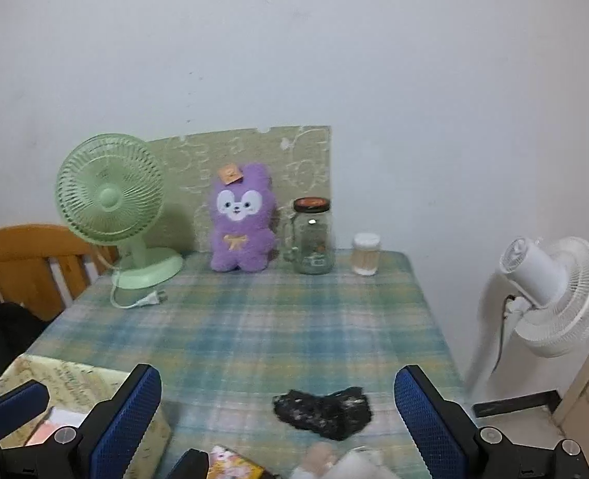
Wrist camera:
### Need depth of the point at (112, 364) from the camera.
The camera sees the point at (112, 364) at a depth of 388 millimeters.

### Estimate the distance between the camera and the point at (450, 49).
The point at (450, 49) has a depth from the camera of 536 millimeters.

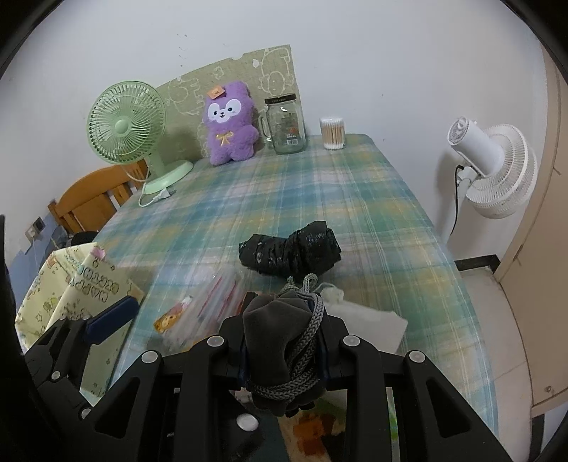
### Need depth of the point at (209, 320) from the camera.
The camera sees the point at (209, 320) at a depth of 157 millimeters.

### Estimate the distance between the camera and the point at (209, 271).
The point at (209, 271) has a depth from the camera of 250 millimeters.

